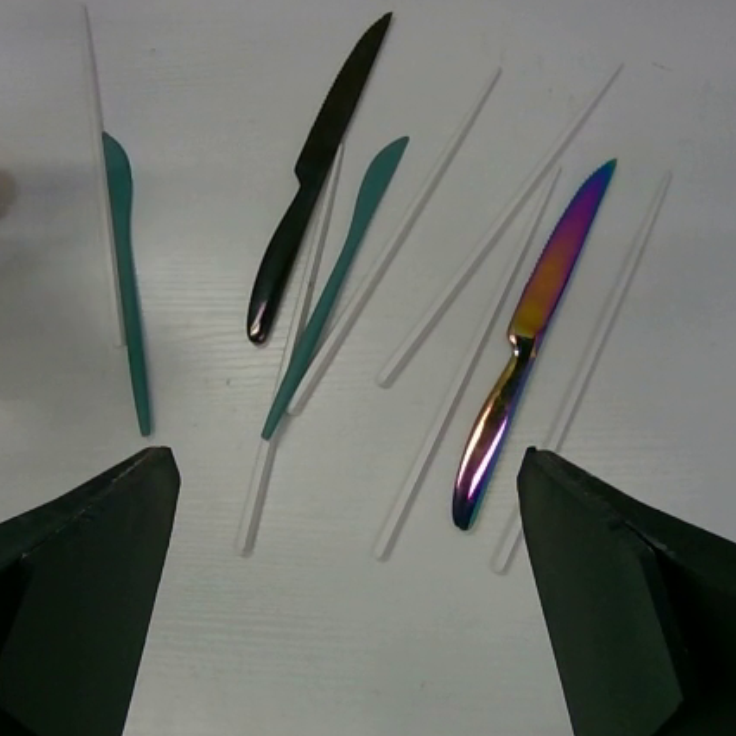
If the iridescent purple knife at x=536, y=329 were knocked straight sideways toward the closer of the photo's left and right edges, which edge would it head for, right or left?
1) right
2) left

1

Sweeping your eyes across the image from right to left, which do you reach first, the black knife at x=311, y=182 or the teal knife at x=125, y=285?
1) the black knife
2) the teal knife

1

Cropping steadily from the right border, which object starts losing pixels first: the black knife at x=311, y=182 or the iridescent purple knife at x=536, y=329?
1) the black knife
2) the iridescent purple knife

2

